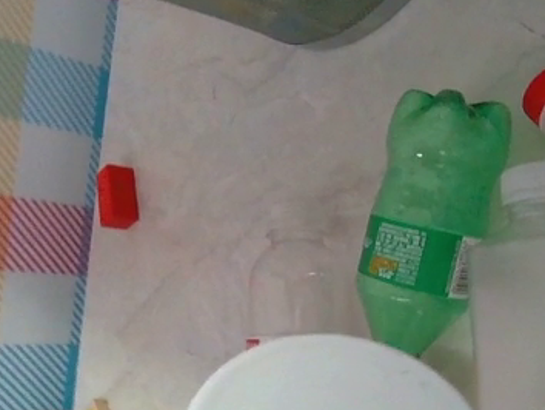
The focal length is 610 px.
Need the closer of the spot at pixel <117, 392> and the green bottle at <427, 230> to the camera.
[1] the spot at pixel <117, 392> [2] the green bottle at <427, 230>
[2] the green bottle at <427, 230>
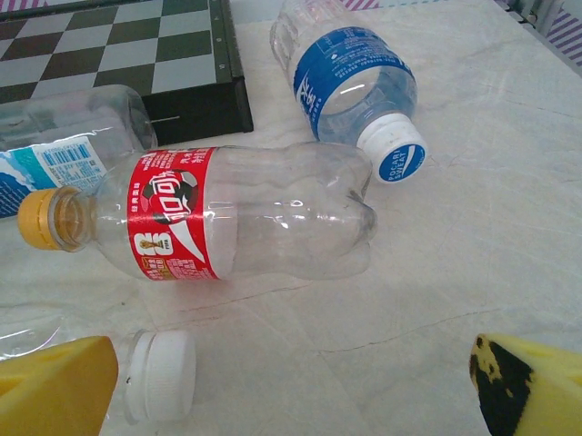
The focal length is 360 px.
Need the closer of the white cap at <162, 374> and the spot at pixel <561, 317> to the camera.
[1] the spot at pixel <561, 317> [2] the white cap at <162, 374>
[2] the white cap at <162, 374>
